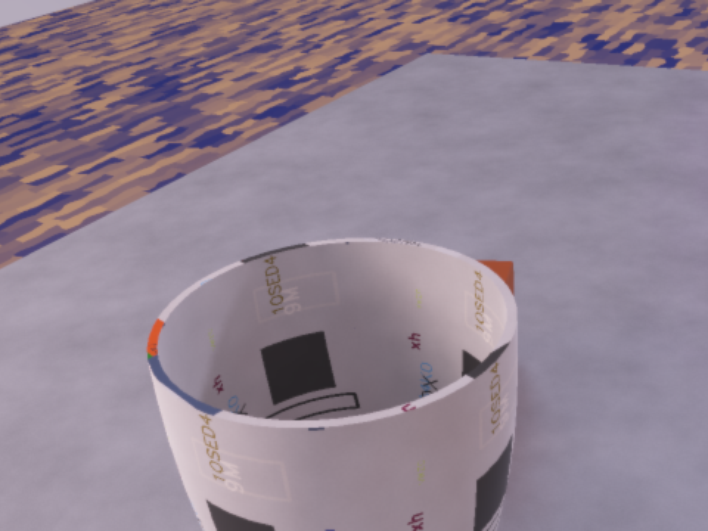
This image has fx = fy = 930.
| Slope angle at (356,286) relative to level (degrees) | 88 |
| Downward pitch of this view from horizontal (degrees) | 26 |
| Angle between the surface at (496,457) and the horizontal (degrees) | 85 |
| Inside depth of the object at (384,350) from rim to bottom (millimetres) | 113 |
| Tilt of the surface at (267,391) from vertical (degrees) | 7 |
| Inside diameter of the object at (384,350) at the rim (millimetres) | 124 |
